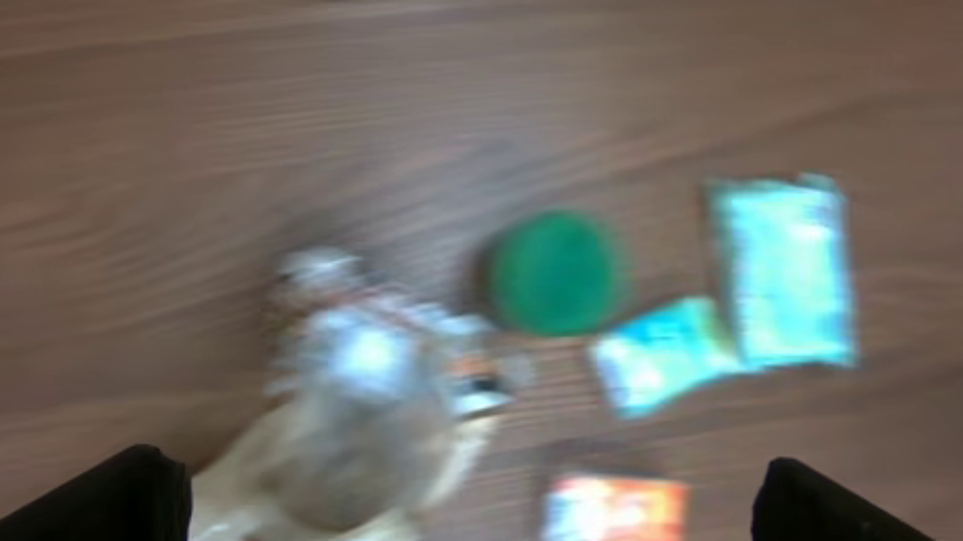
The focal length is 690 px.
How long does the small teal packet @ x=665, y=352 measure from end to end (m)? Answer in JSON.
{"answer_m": 0.08}
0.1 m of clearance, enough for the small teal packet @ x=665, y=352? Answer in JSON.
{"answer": true}
